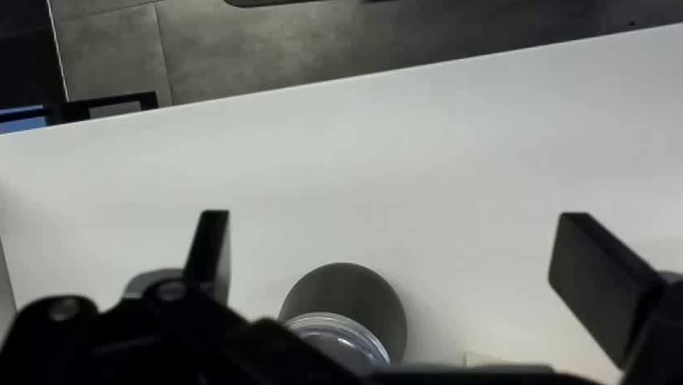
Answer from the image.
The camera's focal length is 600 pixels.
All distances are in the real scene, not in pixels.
pixel (616,283) / pixel (443,210) distance: 287 mm.
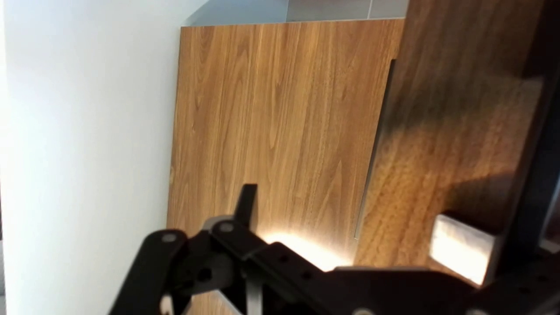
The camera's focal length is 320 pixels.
pixel (442,278) / pixel (350,248) distance: 362 mm.
